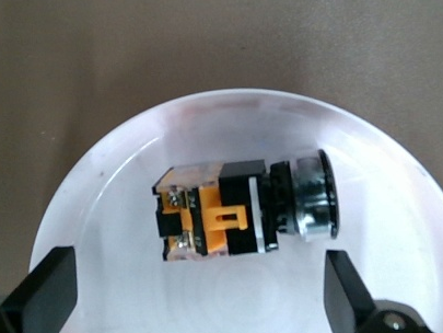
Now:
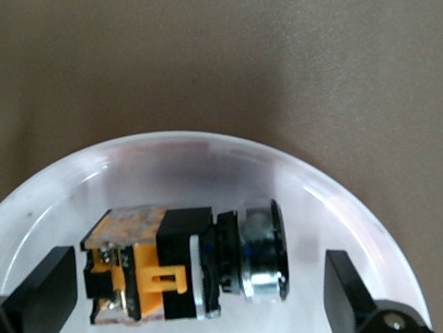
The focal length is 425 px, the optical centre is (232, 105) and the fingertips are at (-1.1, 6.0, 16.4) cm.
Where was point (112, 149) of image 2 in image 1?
[170, 110]
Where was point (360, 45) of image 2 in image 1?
[395, 7]
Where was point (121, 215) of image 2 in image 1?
[183, 170]
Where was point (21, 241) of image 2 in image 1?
[96, 198]
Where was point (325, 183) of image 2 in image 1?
[369, 132]
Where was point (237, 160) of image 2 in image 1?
[286, 116]
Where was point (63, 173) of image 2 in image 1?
[129, 135]
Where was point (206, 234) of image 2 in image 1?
[263, 176]
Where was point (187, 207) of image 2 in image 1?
[242, 160]
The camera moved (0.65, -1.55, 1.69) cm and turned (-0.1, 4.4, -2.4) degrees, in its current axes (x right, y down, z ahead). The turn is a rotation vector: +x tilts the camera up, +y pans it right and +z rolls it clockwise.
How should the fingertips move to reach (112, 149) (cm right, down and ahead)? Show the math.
Same point in image 1: (170, 110)
Lens distortion: small
With the camera's turn undone = (170, 110) rotated by (0.1, -4.4, 2.4) degrees = (136, 106)
Shift in y = 106 - 149 = -43 px
Pixels from centre = 106 - 105 = 1 px
Depth = (focal length * move down - pixels from centre * move ahead) / shift = (425 * (-1.55) - 1 * 1.69) / (-43) = (-658.75 - 1.69) / (-43) = -660.44 / (-43) = 15.4 cm
Right of the camera = (x - centre x) * depth / focal length = (112 - 232) * 15.4 / 425 = -4.3 cm
Down from the camera = (y - centre y) * depth / focal length = (149 - 105) * 15.4 / 425 = 1.6 cm
Offset = (right, down, depth) - fingertips = (-4.3, 1.6, 15.4) - (-1.1, 6.0, 16.4) = (-3.2, -4.4, -1.0) cm
Between the fingers? no
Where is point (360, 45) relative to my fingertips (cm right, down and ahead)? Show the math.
Same point in image 1: (395, 7)
Lens distortion: small
With the camera's turn undone = (395, 7) rotated by (0.1, -4.4, 2.4) degrees = (362, 15)
Shift in y = 15 - 45 = -30 px
Pixels from centre = 15 - 105 = -90 px
Depth = (focal length * move down - pixels from centre * move ahead) / shift = (425 * (-1.55) - (-90) * 1.69) / (-30) = (-658.75 - (-152.1)) / (-30) = -506.65 / (-30) = 16.9 cm
Right of the camera = (x - centre x) * depth / focal length = (360 - 232) * 16.9 / 425 = 5.1 cm
Down from the camera = (y - centre y) * depth / focal length = (45 - 105) * 16.9 / 425 = -2.4 cm
Offset = (right, down, depth) - fingertips = (5.1, -2.4, 16.9) - (-1.1, 6.0, 16.4) = (6.2, -8.4, 0.5) cm
Between the fingers? no
